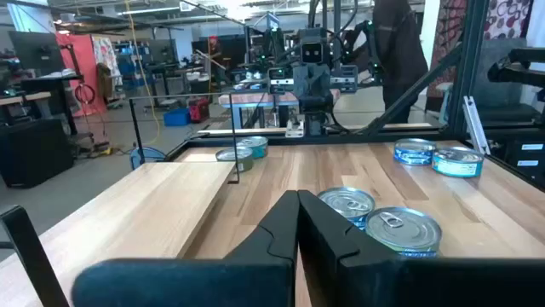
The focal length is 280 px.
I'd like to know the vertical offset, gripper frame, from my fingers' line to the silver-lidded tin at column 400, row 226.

Down 143 millimeters.

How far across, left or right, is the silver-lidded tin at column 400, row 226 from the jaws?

Right 146 millimeters.

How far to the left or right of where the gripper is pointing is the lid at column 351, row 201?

Right 103 millimeters.

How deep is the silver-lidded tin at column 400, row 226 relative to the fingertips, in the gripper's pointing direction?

195 millimeters.

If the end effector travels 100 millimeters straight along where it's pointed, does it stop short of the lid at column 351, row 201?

Yes.

